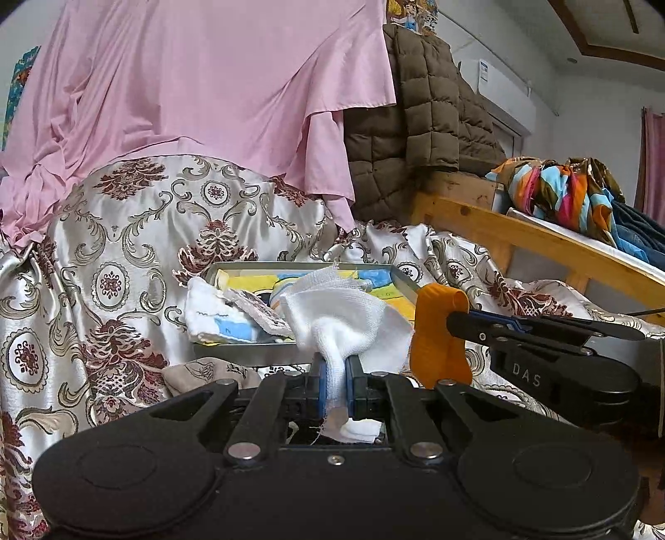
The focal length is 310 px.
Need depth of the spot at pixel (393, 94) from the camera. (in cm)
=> That's 71.8 cm.
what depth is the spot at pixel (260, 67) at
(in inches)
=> It's about 32.9 in away.
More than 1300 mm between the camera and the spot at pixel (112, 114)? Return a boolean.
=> False
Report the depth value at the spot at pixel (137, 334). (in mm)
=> Around 324 mm.
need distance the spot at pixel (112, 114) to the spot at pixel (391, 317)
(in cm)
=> Looks like 102.5 cm.
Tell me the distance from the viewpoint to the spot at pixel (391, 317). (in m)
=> Looks like 0.156 m.
